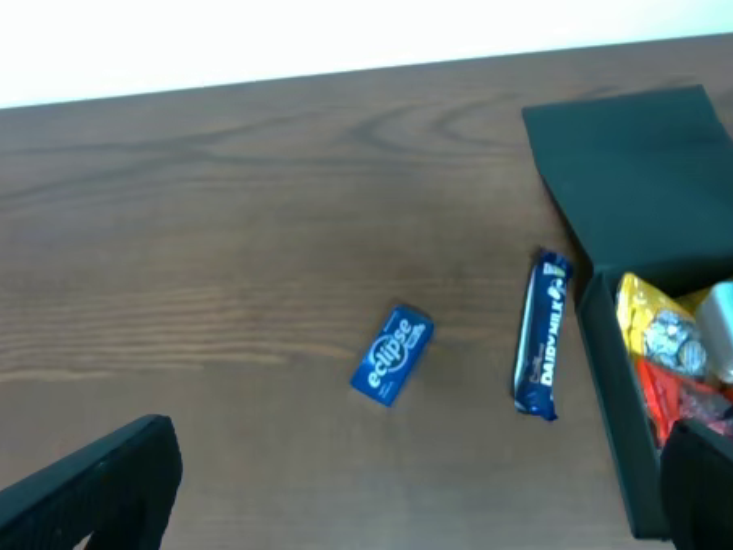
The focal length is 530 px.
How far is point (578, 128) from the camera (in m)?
0.557
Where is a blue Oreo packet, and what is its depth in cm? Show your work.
Pixel: (398, 346)
Opposite edges: (369, 395), (417, 313)
Size in the image = sqrt((417 - 369)^2 + (395 - 313)^2) = 95 px
Actual size ≈ 7.9 cm
Distance from the camera = focal length * actual size / size in the image = 530 * 7.9 / 95 = 44.1 cm
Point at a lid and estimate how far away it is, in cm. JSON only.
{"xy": [672, 199], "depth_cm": 46.6}
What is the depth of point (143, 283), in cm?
51.1
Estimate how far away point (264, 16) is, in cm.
58.2
